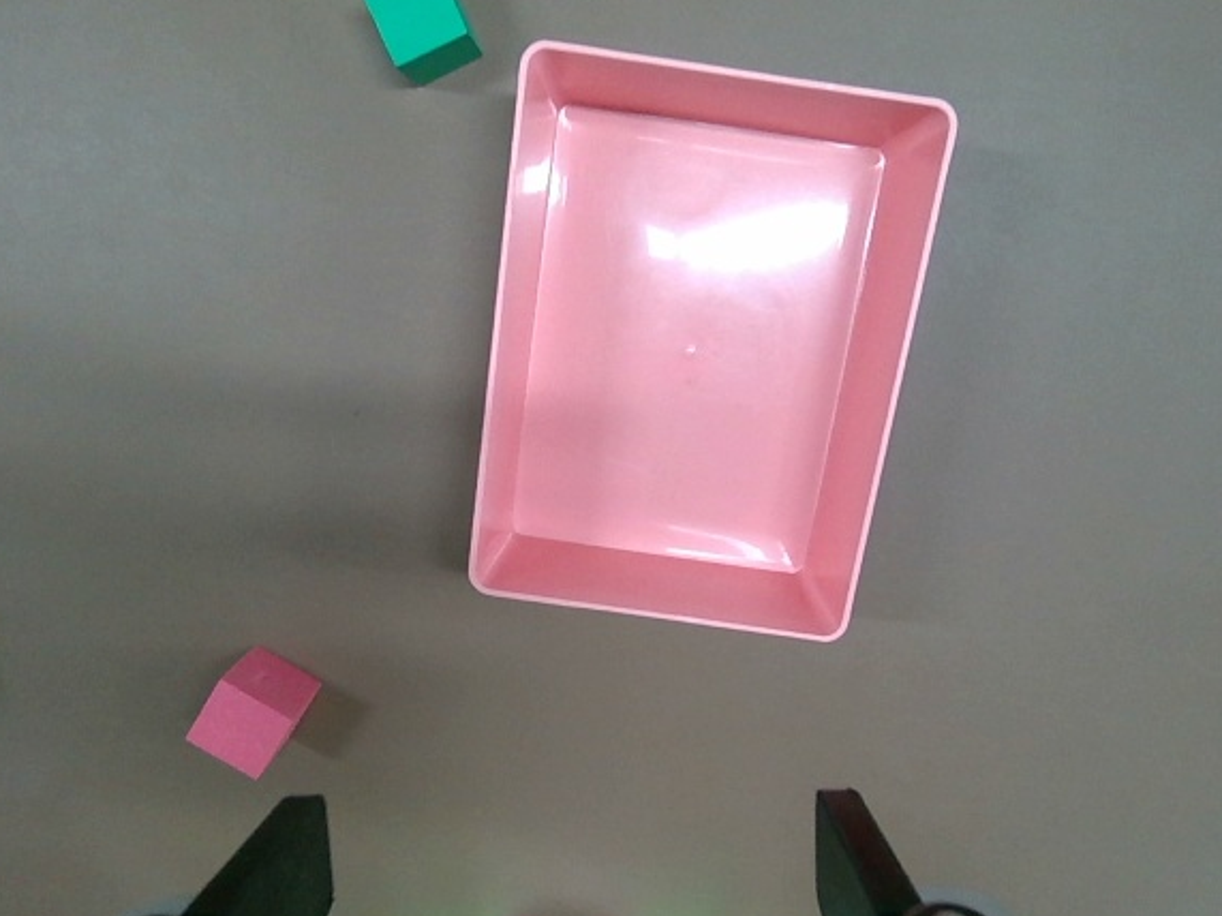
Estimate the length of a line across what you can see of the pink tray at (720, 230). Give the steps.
Physical size ~ 32.6 cm
Edges: (664, 614), (741, 74)
Size in pixels = sqrt((741 - 664)**2 + (614 - 74)**2) = 545 px
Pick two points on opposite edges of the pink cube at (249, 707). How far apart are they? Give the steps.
Physical size ~ 6.5 cm
Edges: (215, 687), (292, 733)
Size in pixels = sqrt((292 - 215)**2 + (733 - 687)**2) = 90 px
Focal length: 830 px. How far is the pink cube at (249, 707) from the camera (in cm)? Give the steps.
Distance from the camera = focal length * physical size / size in pixels = 830 * 6.5 / 90 = 59.9 cm
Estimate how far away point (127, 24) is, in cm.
53.9
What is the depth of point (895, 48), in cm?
53.0
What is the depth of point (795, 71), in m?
0.536
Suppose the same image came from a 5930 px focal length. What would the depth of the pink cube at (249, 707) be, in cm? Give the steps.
Distance from the camera = focal length * physical size / size in pixels = 5930 * 6.5 / 90 = 428.3 cm
